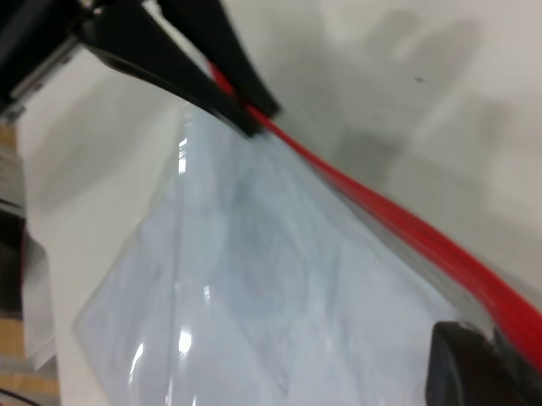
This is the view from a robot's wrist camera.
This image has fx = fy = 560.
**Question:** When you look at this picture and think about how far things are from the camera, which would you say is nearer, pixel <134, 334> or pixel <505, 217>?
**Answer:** pixel <505, 217>

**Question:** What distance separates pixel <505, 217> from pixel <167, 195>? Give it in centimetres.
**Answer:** about 21.6 cm

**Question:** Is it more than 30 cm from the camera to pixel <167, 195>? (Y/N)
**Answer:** Y

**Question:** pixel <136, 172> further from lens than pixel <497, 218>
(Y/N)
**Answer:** Y

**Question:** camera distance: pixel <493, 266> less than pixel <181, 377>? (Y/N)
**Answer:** Y

